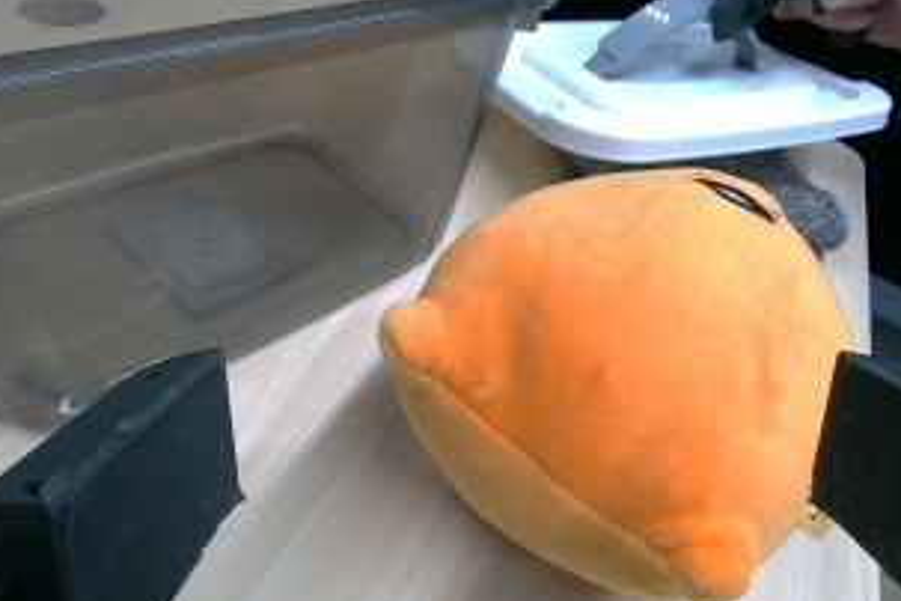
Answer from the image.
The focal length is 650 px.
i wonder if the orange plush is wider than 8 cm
Yep.

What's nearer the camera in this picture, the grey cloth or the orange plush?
The orange plush.

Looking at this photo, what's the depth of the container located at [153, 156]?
16.0 cm.

